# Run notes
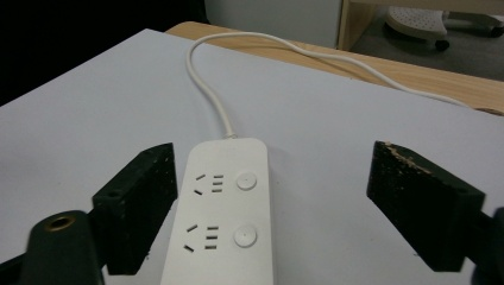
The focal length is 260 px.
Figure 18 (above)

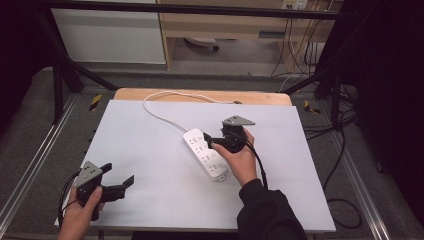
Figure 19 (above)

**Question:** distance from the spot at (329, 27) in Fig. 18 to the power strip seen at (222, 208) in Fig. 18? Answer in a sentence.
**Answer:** The straight-line distance between the spot at (329, 27) in Fig. 18 and the power strip seen at (222, 208) in Fig. 18 is 138.7 centimetres.

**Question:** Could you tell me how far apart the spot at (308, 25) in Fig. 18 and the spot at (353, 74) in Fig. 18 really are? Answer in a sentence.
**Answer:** The distance from the spot at (308, 25) in Fig. 18 to the spot at (353, 74) in Fig. 18 is 117.5 centimetres.

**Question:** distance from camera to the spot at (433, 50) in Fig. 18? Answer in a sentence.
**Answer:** The scene depth at the spot at (433, 50) in Fig. 18 is 141.6 centimetres.

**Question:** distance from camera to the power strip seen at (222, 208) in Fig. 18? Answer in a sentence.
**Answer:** From where the picture was taken, the power strip seen at (222, 208) in Fig. 18 is about 18.0 centimetres away.

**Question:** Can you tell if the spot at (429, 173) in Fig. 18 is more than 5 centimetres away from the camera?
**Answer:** yes

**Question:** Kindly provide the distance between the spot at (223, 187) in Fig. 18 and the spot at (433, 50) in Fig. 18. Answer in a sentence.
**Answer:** The spot at (433, 50) in Fig. 18 lies at a distance from the spot at (223, 187) in Fig. 18 of about 168.5 centimetres.

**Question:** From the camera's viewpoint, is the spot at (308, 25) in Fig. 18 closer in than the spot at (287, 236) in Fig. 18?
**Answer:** no

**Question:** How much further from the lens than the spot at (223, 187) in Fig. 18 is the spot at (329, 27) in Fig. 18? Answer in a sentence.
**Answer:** Along the optical axis, the spot at (329, 27) in Fig. 18 is offset behind the spot at (223, 187) in Fig. 18 by 113.9 centimetres.

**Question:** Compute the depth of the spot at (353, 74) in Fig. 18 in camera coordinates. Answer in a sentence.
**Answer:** Measured from the camera, the spot at (353, 74) in Fig. 18 is 34.8 centimetres away.

